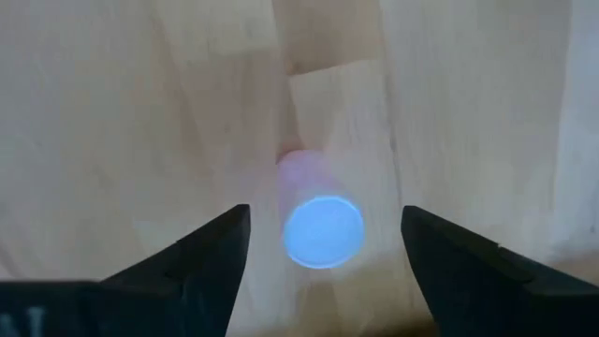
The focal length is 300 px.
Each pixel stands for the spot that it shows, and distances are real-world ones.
how far is it the spot at pixel (164,183) to the spot at pixel (194,242)
Answer:
8.2cm.
Quick one: depth of the spot at pixel (330,155)?
Answer:
15.1cm.
Pick the nearer of the spot at pixel (85,263) and the spot at pixel (336,298).
Answer:
The spot at pixel (85,263).
how far away is the spot at pixel (164,183) from the camera in this shot
Answer:
14.4cm.
As seen in the photo, which lies farther from the camera: the spot at pixel (238,96) or the spot at pixel (194,242)?
Answer:
The spot at pixel (238,96).
Tell me how far into the scene the spot at pixel (203,212) sits, measured from the camera.
Answer:
15.1cm.
How long would a straight line from the spot at pixel (330,155) to the spot at pixel (336,298) be?
Answer:
8.8cm.
